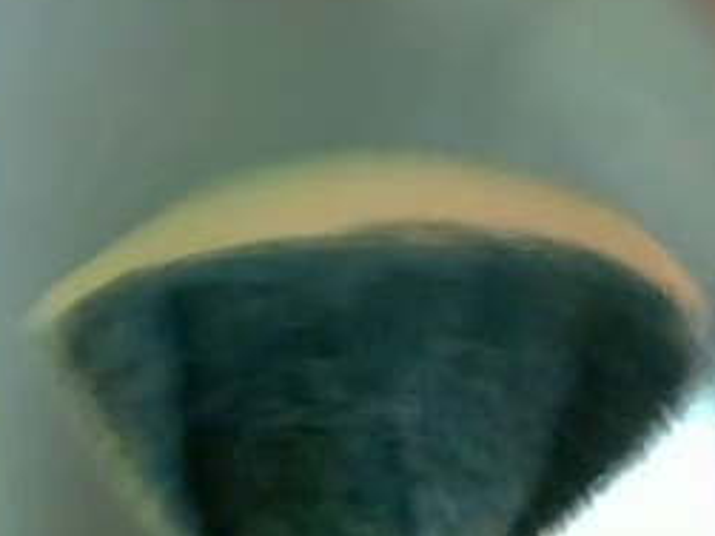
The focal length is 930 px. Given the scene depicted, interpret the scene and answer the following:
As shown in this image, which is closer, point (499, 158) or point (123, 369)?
point (123, 369)

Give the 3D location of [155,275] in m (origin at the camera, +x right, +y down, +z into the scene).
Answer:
(-0.024, 0.001, 0.112)

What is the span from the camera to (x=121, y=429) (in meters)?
0.111

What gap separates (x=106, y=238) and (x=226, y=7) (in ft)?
0.106

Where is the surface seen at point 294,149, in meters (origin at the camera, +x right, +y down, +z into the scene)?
(-0.008, -0.015, 0.120)

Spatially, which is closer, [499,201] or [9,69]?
[9,69]

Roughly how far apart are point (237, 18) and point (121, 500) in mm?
61

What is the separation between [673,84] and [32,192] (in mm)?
94

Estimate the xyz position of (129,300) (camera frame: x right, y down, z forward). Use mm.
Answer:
(-27, 4, 111)

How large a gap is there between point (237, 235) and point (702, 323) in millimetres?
74

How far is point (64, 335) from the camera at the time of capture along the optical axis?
0.109 metres

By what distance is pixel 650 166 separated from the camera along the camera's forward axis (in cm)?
14.0

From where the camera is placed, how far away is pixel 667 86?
0.140 m

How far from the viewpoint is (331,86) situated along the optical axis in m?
0.122

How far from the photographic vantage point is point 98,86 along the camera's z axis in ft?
0.359

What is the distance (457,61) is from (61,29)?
5.3 centimetres

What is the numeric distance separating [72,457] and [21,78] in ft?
0.145

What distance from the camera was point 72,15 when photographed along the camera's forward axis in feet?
0.354

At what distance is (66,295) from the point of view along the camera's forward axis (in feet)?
0.357

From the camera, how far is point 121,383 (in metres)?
0.111
